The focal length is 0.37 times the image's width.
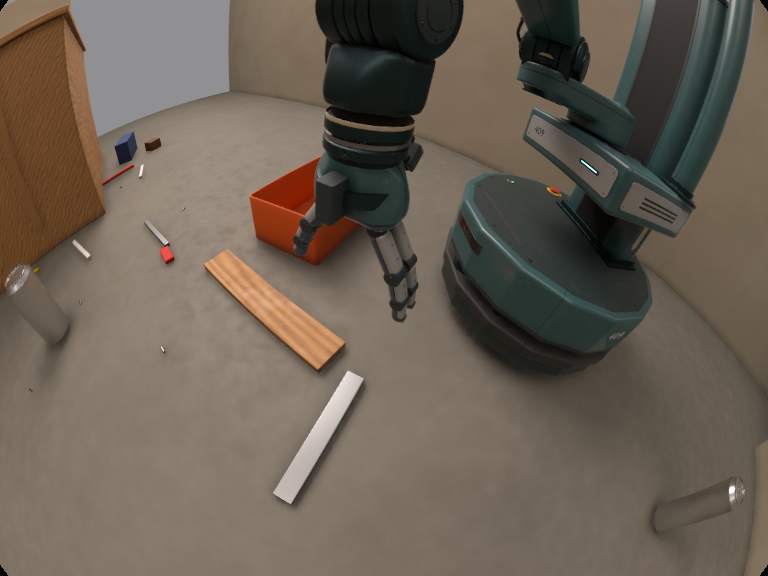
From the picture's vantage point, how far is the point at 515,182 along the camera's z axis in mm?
666

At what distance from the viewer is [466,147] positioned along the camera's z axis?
1421 mm

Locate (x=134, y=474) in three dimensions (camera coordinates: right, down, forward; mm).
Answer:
(-443, 331, 287)

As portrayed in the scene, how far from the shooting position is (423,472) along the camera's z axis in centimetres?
40.4

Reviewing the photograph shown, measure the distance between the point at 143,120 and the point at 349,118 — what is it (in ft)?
11.082

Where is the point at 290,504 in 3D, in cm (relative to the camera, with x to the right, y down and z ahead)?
(-14.1, 32.7, 32.8)

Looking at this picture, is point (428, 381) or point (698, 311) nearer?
point (428, 381)

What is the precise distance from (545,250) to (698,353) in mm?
1143

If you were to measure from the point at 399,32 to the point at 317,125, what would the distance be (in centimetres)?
173.7

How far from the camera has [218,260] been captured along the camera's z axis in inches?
25.17

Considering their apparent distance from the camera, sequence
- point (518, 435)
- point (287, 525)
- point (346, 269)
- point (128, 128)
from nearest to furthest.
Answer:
1. point (287, 525)
2. point (518, 435)
3. point (346, 269)
4. point (128, 128)

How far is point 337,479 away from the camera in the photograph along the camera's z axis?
0.380m

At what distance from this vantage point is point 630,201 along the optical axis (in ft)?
0.914

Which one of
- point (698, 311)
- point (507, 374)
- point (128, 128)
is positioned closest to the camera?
point (507, 374)

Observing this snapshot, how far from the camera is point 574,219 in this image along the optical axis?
1.876 ft

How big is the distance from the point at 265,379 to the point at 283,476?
0.185m

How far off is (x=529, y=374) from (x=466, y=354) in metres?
0.158

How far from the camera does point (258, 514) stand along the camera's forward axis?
314mm

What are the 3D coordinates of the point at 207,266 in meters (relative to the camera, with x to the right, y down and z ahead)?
(-0.442, -0.054, 0.620)

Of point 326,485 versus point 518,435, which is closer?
point 326,485

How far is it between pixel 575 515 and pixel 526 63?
0.795 m

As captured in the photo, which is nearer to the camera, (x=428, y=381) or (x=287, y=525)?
(x=287, y=525)

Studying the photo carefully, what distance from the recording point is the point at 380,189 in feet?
0.586
